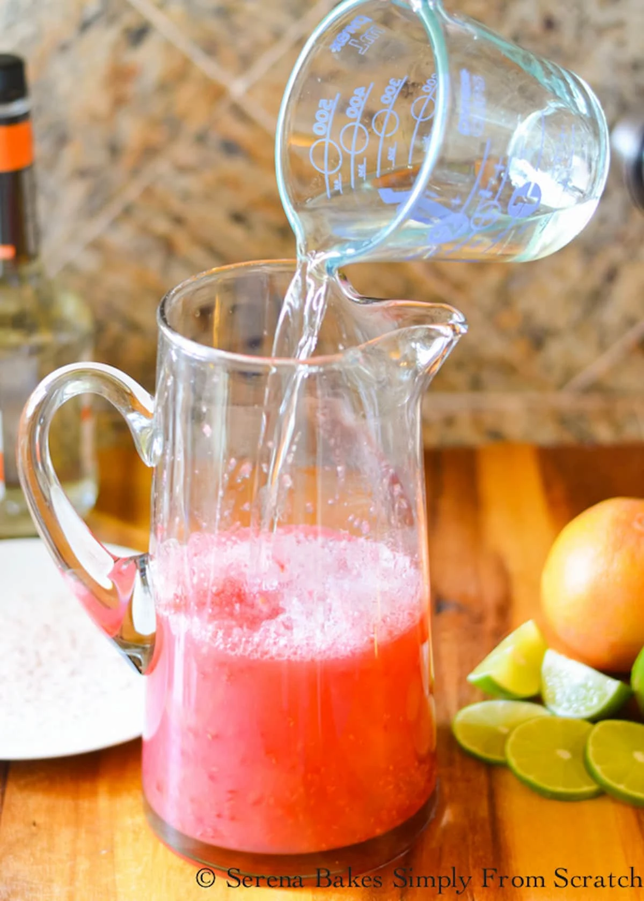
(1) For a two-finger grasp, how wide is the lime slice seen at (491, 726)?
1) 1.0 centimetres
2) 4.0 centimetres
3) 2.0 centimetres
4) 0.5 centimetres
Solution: 2)
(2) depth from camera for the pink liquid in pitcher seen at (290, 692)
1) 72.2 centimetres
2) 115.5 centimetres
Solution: 1)
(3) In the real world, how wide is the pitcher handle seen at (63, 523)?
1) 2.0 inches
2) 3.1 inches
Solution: 1)
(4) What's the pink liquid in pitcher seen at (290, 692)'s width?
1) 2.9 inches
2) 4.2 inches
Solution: 2)
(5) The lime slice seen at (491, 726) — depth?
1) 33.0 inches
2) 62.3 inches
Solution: 1)
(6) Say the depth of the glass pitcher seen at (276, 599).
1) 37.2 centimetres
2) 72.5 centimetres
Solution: 2)
